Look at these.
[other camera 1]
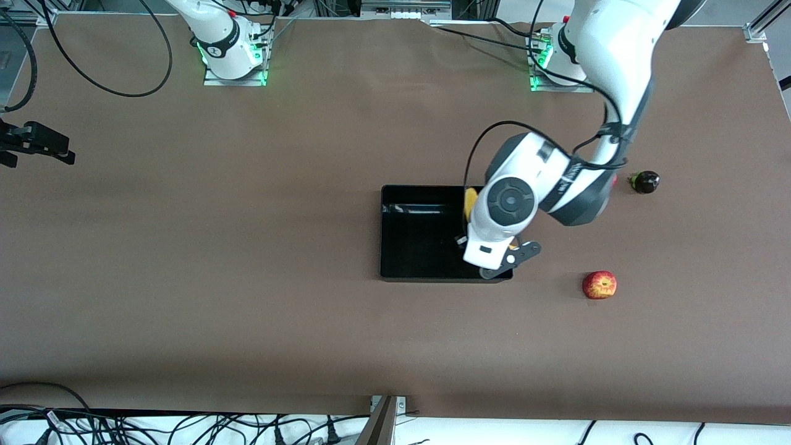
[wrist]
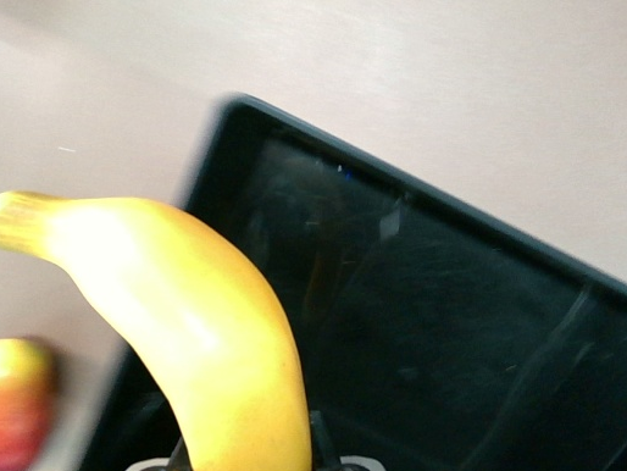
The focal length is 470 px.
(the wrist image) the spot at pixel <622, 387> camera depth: 313 mm
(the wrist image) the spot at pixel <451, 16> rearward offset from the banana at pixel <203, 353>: 161 mm
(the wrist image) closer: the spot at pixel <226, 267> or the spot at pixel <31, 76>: The spot at pixel <226, 267>
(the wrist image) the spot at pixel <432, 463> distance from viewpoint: 338 mm
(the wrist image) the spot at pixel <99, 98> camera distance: 305 mm
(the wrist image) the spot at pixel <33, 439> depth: 324 mm
